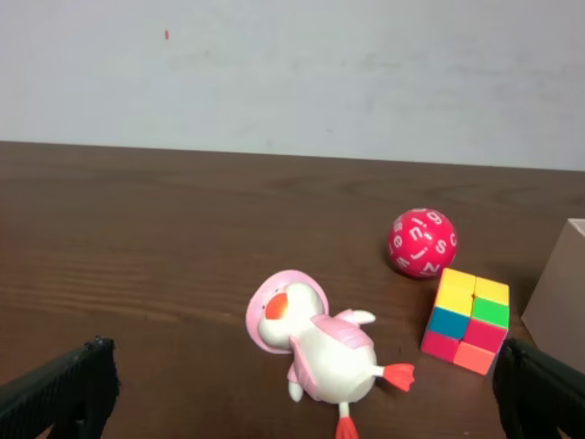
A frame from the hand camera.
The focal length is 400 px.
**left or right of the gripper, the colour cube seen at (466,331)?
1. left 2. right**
2.

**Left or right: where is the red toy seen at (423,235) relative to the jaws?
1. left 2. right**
2.

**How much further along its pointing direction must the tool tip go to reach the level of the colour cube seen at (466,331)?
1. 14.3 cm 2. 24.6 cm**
1.

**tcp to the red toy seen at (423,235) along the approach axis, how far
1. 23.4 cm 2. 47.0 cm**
1.

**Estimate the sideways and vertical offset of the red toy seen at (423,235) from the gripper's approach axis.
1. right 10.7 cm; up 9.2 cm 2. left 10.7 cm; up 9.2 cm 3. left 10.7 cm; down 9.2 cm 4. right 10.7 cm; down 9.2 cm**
4.

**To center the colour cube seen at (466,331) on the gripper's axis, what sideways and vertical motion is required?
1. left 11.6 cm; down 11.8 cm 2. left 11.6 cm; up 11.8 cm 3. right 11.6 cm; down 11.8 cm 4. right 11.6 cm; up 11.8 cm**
3.

